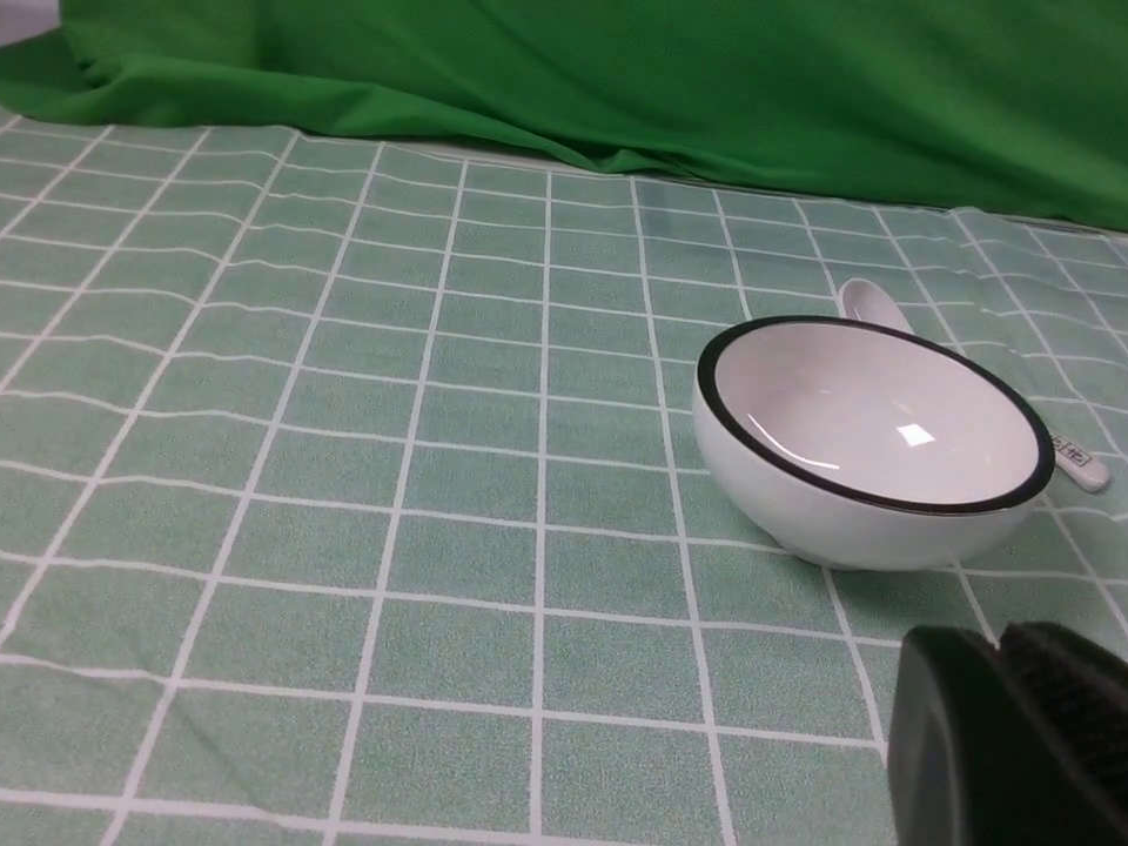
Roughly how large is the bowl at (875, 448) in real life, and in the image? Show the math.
True size ~ 10.8 cm
Edges: (694, 419), (1050, 476)
Apparent size = sqrt((1050 - 694)**2 + (476 - 419)**2) = 361 px
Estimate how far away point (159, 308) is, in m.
0.427
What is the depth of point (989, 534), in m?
0.299
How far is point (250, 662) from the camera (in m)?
0.286
